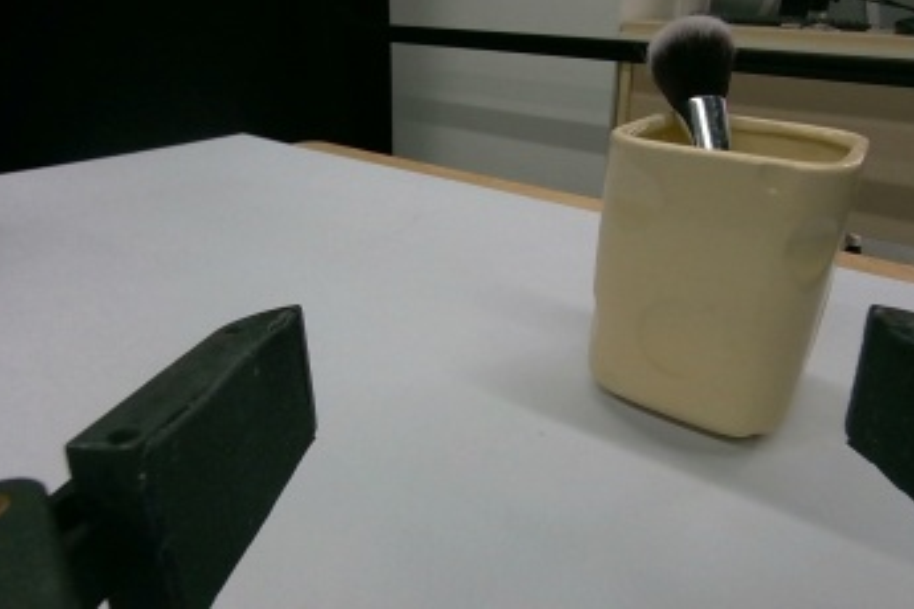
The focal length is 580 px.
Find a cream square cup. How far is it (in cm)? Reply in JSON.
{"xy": [721, 221], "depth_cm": 18.3}
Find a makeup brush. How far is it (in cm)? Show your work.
Pixel: (692, 48)
Edges: (691, 17), (691, 131)
Size in pixels = 131 − 17 = 114 px
True size ≈ 4.6 cm
Distance = focal length × true size ÷ size in pixels = 580 × 4.6 ÷ 114 = 23.4 cm
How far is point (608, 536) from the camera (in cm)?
17.8
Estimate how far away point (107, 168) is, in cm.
53.8
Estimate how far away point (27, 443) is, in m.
0.205
